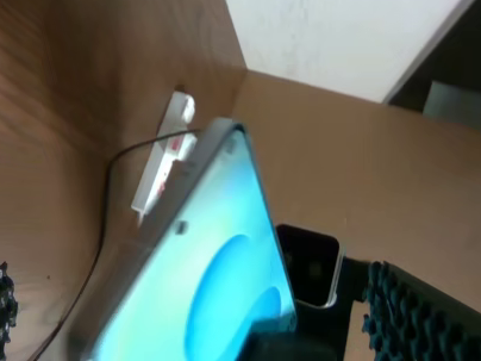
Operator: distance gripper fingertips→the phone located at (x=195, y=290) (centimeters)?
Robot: 0.4 centimeters
